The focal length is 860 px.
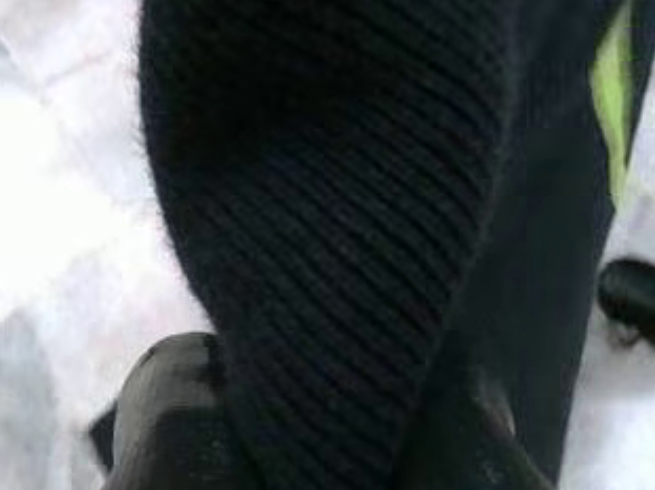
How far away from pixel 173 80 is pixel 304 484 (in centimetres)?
3.1

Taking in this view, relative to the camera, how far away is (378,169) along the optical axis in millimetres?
61

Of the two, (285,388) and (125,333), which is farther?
(125,333)

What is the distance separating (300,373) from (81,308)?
2.545 feet

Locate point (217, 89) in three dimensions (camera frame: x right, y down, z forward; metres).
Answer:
(-0.008, -0.011, 0.061)

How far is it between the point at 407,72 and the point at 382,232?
0.037 feet

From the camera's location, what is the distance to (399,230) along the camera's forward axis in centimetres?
6.2

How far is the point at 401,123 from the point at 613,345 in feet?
2.492

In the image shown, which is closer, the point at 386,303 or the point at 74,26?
the point at 386,303

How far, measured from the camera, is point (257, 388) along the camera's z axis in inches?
2.48

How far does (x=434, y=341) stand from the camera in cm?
6.4

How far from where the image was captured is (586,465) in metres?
0.737

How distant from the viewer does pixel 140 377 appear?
0.254 ft

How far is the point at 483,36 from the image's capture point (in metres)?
0.062

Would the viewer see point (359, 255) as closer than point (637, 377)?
Yes

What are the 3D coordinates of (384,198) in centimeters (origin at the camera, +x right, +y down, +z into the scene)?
(0.4, -0.3, 6.1)

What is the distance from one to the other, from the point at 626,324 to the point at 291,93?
0.756 m

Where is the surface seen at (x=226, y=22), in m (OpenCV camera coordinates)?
(-0.007, -0.015, 0.059)

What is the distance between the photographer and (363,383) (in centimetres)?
6.2

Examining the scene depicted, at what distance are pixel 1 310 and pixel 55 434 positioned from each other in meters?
0.135

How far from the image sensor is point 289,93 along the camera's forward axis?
0.199ft
